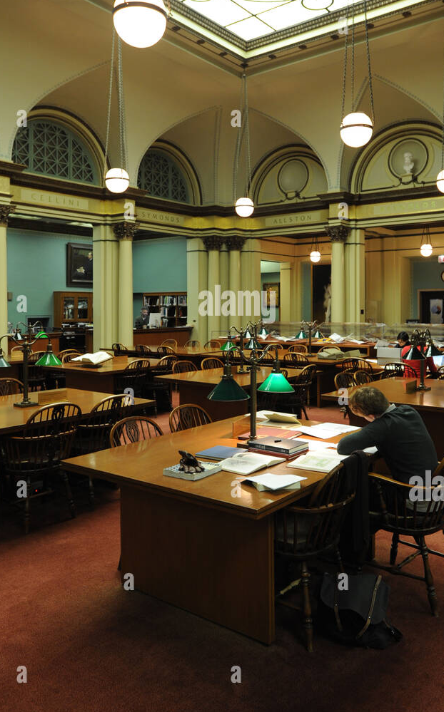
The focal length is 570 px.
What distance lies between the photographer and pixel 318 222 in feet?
48.7

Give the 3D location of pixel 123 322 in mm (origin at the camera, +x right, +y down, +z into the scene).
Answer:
(-2267, -782, 13205)

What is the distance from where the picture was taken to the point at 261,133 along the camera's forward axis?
1490 centimetres

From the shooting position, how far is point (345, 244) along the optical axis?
14.1m

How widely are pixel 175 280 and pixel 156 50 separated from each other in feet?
28.0

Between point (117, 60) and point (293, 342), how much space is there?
6459 millimetres

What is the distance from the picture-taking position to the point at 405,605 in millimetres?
3162

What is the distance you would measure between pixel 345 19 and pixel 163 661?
1048 centimetres

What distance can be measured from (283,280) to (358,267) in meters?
5.91

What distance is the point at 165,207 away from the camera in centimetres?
1459

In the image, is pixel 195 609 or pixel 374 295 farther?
pixel 374 295

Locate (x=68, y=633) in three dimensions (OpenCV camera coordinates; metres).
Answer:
(-0.77, 1.40, 2.95)

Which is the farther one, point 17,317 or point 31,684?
point 17,317

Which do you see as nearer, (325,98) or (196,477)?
(196,477)

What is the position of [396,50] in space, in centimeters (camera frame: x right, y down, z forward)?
(331, -580, 1057)

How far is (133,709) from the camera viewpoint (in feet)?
7.80

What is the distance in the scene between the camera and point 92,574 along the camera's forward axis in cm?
359

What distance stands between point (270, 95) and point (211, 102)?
1.35 m

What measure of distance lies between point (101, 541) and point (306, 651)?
1.86 m

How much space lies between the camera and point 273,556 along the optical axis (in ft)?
9.03

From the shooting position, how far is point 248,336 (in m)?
11.7

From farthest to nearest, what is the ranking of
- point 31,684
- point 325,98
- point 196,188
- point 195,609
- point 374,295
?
point 374,295, point 196,188, point 325,98, point 195,609, point 31,684

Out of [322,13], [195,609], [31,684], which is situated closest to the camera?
[31,684]
